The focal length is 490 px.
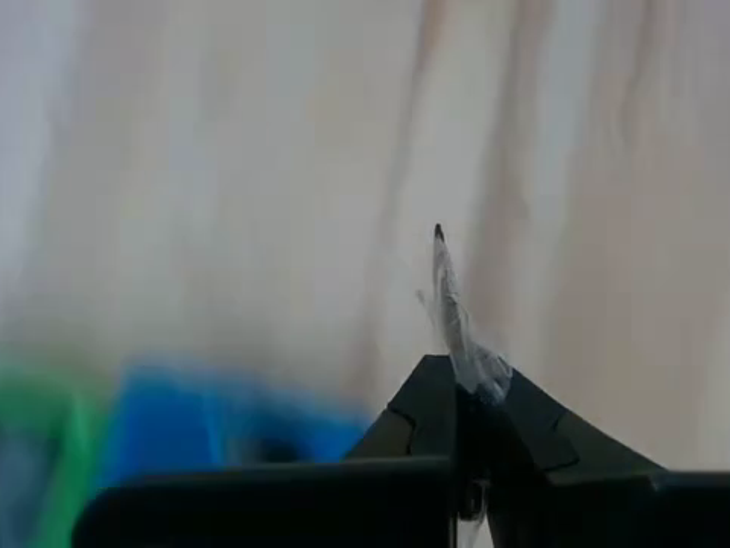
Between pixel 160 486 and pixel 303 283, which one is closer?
pixel 160 486

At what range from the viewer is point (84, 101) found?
0.291 metres

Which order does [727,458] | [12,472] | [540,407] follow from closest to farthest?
[540,407] < [727,458] < [12,472]

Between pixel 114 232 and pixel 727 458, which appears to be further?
pixel 114 232

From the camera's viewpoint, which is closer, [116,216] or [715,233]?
[715,233]

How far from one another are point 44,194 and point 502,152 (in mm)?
251

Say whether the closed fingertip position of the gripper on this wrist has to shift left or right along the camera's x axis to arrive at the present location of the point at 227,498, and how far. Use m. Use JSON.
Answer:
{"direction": "left", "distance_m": 0.032}

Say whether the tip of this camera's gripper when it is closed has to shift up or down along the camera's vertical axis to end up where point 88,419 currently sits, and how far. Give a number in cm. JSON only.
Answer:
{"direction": "down", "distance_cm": 5.4}

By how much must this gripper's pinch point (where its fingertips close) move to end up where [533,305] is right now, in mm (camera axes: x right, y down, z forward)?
(64, -4, 137)

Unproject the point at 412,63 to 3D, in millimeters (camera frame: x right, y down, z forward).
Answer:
(26, -114, 266)

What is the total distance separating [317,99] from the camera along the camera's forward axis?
0.272 metres

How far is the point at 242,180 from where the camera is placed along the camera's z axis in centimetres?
27.4

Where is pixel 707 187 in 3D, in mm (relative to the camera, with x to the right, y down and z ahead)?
(177, -45, 236)

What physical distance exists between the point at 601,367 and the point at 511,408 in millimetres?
191

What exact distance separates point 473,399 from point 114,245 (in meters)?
0.252

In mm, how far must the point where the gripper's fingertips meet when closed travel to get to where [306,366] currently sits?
162

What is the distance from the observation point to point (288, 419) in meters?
0.257

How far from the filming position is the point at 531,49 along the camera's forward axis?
0.844ft

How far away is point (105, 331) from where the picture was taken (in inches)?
10.88

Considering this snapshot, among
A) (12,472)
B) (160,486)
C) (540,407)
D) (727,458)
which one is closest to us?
(160,486)

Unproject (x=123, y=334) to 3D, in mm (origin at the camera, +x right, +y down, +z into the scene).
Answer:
(-127, 32, 275)

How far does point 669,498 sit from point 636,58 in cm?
28.0

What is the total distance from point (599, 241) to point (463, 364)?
18.3cm

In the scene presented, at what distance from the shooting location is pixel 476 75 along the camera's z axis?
260 millimetres

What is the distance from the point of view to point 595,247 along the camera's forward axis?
0.242m

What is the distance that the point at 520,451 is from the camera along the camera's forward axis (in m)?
0.064

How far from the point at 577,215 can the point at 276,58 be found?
0.603 ft
